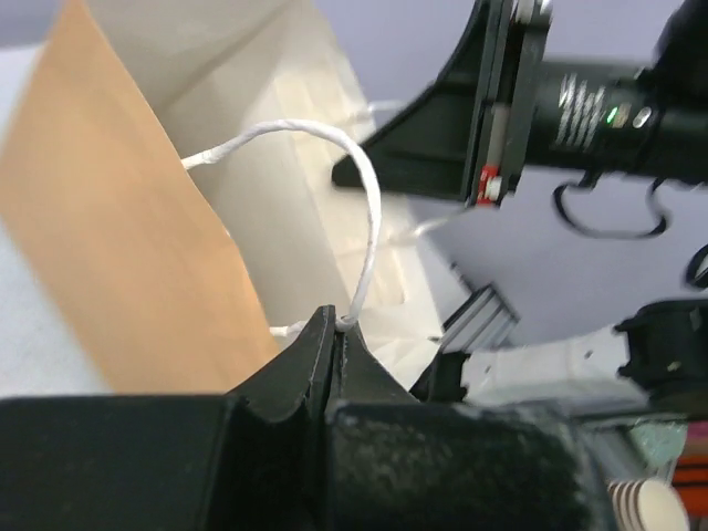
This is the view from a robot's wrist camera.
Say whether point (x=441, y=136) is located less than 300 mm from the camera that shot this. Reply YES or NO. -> YES
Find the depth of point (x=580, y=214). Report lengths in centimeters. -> about 67.8 cm
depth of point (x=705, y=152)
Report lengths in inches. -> about 7.8 in
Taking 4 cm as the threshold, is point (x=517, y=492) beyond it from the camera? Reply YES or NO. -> NO
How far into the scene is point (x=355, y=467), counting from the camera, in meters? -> about 0.030 m
